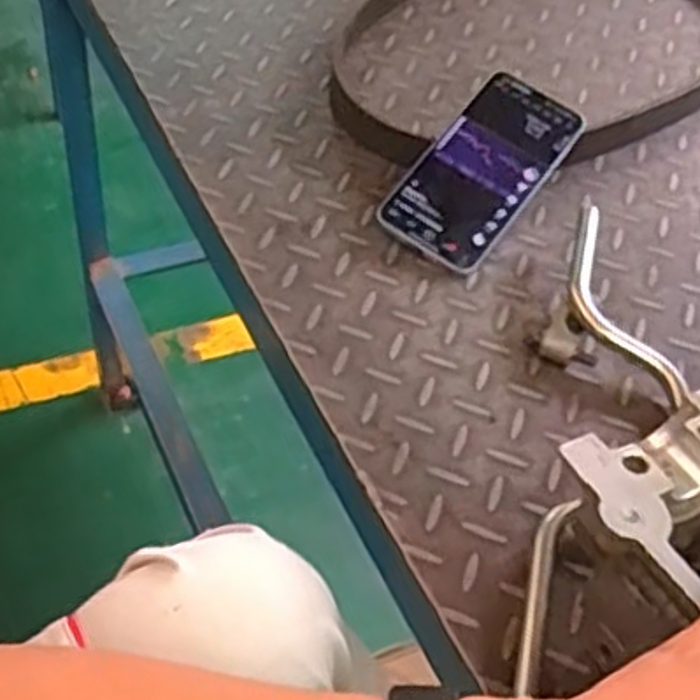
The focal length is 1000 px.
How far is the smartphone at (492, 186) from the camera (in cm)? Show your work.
Edge pixels: (544, 93), (416, 251)
Physical span parallel to the image plane ≈ 14.2 cm
Apparent span = √((544 − 416)² + (251 − 93)²) = 203 px
Distance from the camera = focal length × physical span ÷ apparent span = 1000 × 14.2 ÷ 203 = 70.0 cm
